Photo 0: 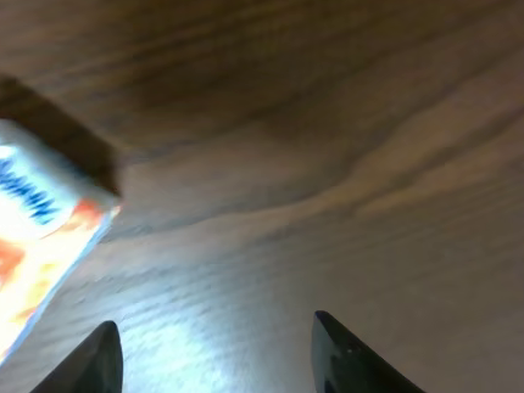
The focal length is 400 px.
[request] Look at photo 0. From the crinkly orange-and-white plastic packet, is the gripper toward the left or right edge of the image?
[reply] Right
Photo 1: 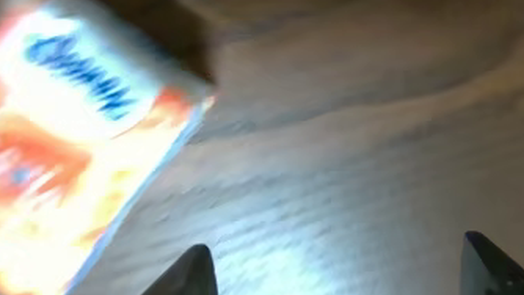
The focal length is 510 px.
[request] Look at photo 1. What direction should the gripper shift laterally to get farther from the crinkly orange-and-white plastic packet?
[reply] Right
